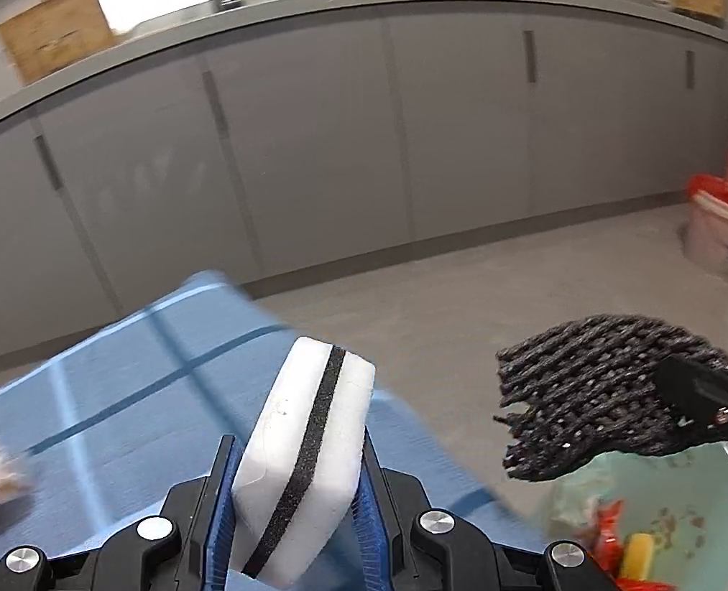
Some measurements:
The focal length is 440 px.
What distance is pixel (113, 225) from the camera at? 0.972 m
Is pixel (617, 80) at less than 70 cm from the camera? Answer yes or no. No
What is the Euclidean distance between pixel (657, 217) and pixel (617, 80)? 0.560 m
